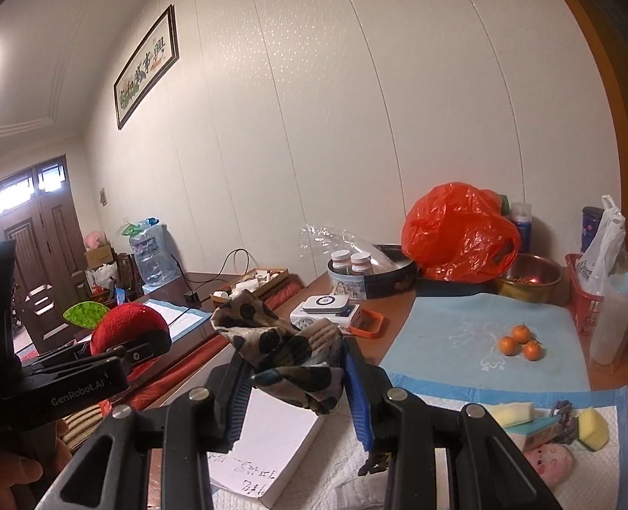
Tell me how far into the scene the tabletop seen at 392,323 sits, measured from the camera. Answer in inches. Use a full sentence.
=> The range from the camera to the tabletop seen at 392,323 is 21.5 in.
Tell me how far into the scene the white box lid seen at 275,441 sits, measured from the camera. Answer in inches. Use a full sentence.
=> The range from the camera to the white box lid seen at 275,441 is 12.1 in.
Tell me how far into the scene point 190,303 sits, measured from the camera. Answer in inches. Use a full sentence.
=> The range from the camera to point 190,303 is 41.9 in.
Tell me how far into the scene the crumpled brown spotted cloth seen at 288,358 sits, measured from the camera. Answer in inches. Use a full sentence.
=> The range from the camera to the crumpled brown spotted cloth seen at 288,358 is 4.0 in.
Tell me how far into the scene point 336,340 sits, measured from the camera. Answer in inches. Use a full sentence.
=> The range from the camera to point 336,340 is 4.3 in.
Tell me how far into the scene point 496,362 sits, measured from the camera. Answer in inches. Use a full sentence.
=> The range from the camera to point 496,362 is 13.9 in.
